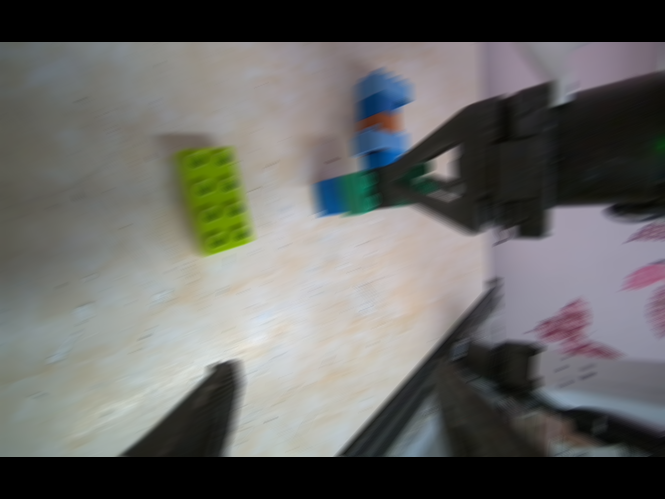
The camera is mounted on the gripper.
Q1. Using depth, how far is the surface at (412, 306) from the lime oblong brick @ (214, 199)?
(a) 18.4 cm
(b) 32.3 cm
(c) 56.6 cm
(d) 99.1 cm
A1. b

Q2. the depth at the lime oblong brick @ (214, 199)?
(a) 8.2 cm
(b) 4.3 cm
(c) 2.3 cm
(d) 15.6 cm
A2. d

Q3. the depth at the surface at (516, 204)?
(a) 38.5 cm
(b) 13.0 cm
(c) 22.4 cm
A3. b

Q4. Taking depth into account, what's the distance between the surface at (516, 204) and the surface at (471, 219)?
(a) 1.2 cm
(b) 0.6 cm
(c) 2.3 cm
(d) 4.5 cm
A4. c

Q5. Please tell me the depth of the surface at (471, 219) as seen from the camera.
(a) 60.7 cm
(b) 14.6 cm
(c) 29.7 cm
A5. b

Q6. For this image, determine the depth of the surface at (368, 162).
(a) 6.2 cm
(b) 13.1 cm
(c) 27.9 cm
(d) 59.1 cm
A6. c

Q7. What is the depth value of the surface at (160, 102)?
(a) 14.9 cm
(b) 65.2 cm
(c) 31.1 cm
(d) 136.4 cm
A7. a

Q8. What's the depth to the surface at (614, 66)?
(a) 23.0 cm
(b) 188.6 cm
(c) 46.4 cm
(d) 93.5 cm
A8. c

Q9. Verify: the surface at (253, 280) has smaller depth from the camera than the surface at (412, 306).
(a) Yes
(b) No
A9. a

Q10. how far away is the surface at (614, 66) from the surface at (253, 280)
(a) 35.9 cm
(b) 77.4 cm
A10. b

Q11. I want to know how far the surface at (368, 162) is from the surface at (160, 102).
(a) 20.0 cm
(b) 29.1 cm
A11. a

